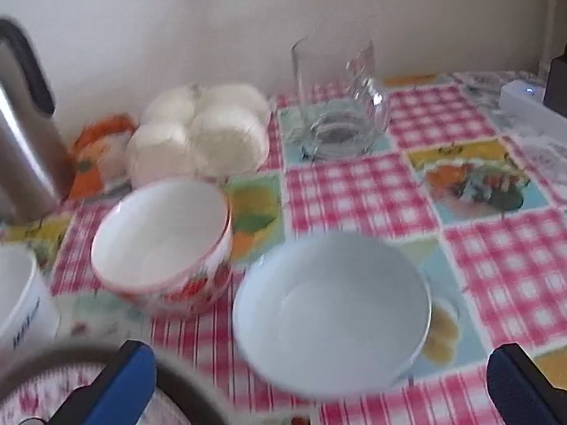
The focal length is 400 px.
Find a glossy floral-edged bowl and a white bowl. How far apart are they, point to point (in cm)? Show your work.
Glossy floral-edged bowl: pixel (160, 251), depth ~ 32.4 cm
White bowl: pixel (330, 315), depth ~ 24.9 cm
Offset in the image plane ~ 14.7 cm
Depth offset = 32.4 - 24.9 = 7.5 cm
Distance = sqrt(offset in the image plane**2 + depth offset**2) = sqrt(14.7**2 + 7.5**2) = 16.5 cm
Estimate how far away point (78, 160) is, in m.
0.399
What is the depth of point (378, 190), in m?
0.366
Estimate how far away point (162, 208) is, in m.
0.315
